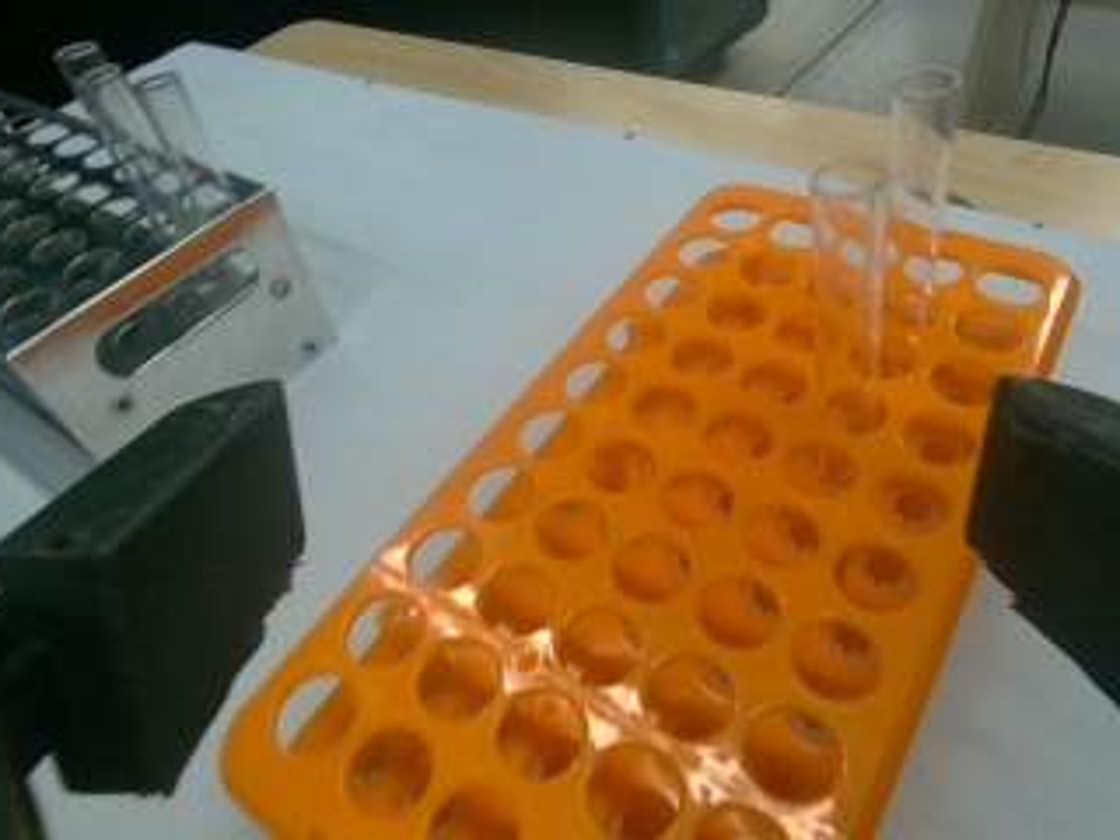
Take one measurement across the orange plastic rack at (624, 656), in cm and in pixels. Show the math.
Real span ≈ 12.2 cm
Edge pixels: (458, 469), (943, 650)
Apparent span = sqrt((943 - 458)^2 + (650 - 469)^2) = 518 px
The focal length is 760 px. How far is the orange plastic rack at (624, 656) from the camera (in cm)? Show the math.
Distance from the camera = focal length * real span / apparent span = 760 * 12.2 / 518 = 17.9 cm
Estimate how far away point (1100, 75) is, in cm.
164.8
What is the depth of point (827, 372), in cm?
19.6
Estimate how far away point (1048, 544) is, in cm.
8.0
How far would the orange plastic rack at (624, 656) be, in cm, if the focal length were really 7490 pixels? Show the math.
Distance from the camera = focal length * real span / apparent span = 7490 * 12.2 / 518 = 176.4 cm
